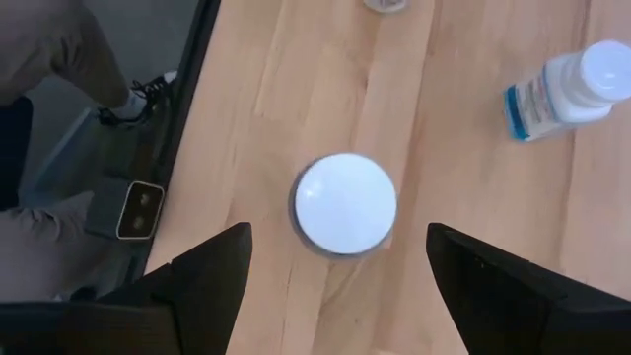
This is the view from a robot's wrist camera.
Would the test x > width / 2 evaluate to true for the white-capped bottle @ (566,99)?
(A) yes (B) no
(A)
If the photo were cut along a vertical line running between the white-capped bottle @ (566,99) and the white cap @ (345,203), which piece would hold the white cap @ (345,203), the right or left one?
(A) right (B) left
(B)
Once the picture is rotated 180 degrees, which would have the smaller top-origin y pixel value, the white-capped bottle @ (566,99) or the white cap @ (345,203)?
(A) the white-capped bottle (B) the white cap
(B)
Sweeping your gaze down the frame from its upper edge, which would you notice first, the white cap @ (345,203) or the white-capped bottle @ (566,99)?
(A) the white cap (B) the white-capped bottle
(B)
